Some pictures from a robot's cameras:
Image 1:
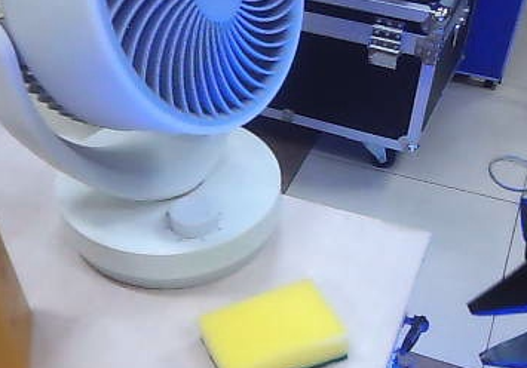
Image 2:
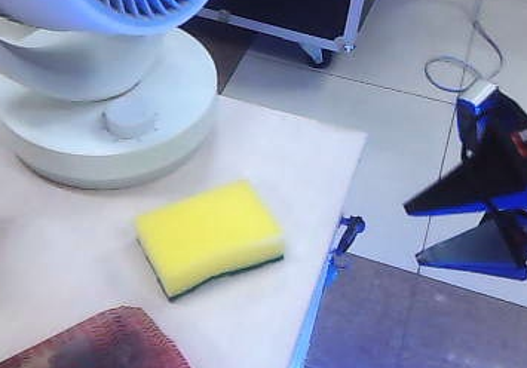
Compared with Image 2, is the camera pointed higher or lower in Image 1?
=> Higher
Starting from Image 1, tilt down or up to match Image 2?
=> Down
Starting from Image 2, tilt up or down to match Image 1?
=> Up
